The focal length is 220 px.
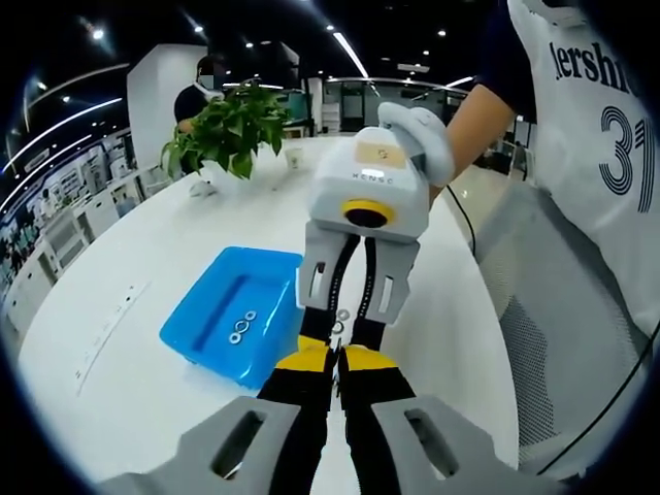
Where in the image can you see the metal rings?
(339, 323)

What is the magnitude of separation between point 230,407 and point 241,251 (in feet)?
0.848

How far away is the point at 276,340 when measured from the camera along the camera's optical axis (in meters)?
0.210

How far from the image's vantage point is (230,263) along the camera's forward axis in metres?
0.287

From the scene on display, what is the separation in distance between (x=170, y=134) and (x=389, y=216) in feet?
11.486

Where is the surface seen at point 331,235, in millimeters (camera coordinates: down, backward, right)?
(-9, -158, -1)

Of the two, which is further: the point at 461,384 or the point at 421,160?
the point at 461,384

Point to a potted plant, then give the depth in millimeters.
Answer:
[232,128], 411 millimeters

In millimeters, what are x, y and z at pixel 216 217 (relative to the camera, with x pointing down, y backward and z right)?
(-80, -491, -297)

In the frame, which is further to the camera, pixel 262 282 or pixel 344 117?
pixel 344 117

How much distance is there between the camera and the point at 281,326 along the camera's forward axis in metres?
0.219

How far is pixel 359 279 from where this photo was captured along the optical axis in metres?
0.304

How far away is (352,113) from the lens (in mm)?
5365

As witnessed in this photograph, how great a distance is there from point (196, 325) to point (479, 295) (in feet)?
1.255

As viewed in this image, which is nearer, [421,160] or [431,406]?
[431,406]

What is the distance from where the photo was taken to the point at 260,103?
47.6 centimetres

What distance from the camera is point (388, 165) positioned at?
3.84 inches

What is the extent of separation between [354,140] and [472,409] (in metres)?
0.254

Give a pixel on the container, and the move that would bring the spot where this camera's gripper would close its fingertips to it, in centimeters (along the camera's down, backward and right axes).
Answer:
[207,352], offset (6.3, -8.7, -15.1)

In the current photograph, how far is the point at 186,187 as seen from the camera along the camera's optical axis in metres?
0.762
